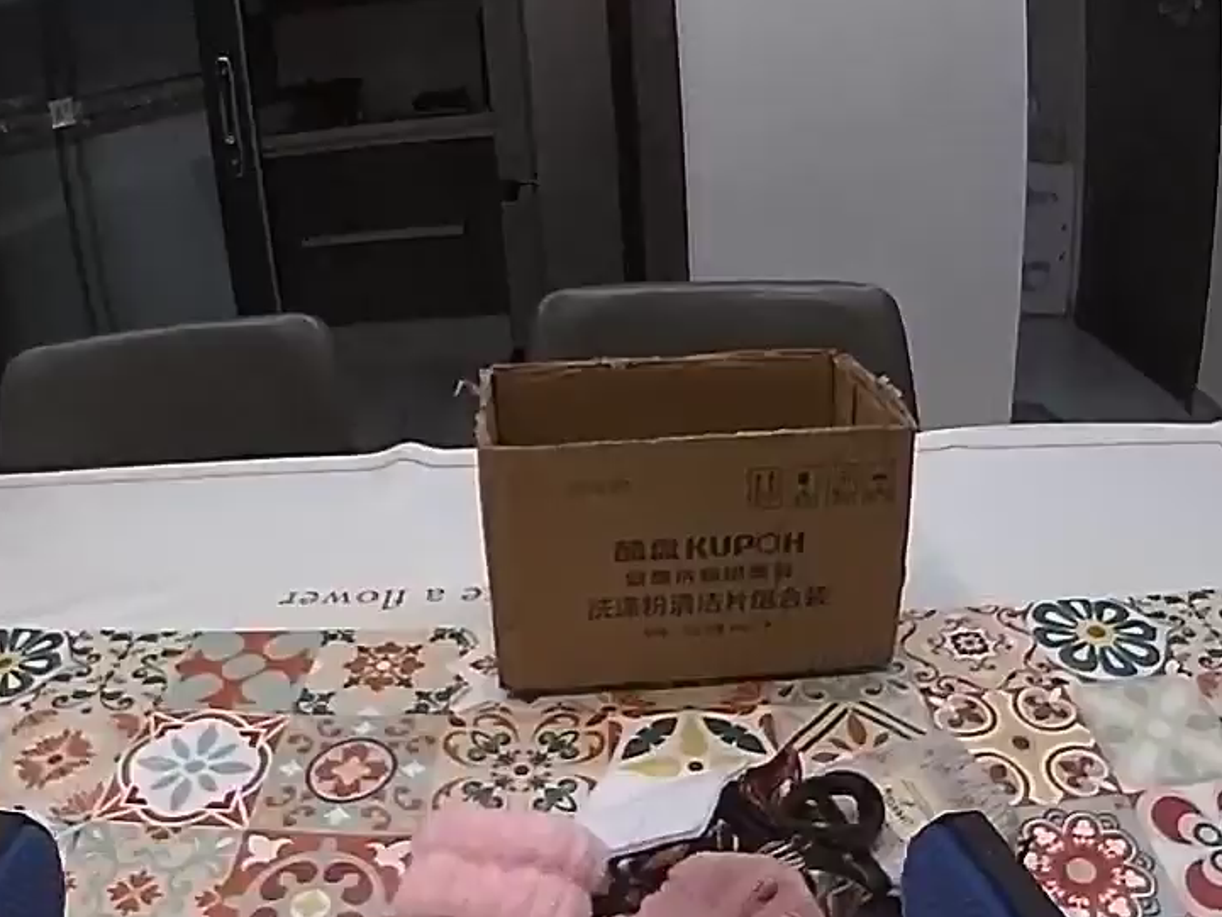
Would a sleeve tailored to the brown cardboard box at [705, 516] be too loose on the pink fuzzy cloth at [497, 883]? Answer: yes
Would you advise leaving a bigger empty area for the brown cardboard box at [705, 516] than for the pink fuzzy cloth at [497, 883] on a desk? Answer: yes
